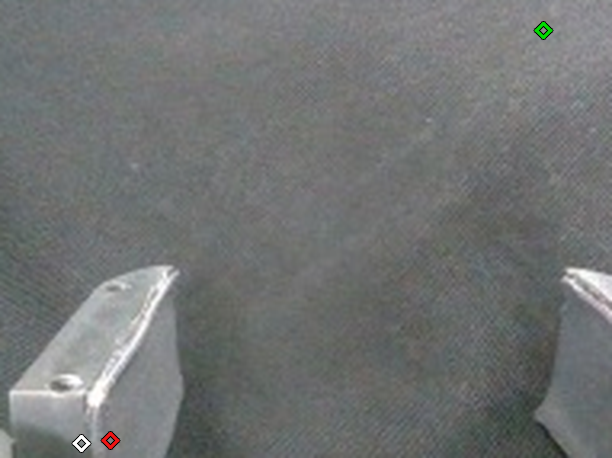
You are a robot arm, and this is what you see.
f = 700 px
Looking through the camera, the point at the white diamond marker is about 7.0 centimeters away.
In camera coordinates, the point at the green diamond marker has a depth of 18.1 centimeters.
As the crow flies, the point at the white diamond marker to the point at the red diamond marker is 0.3 centimeters.
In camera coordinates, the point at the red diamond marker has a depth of 7.2 centimeters.
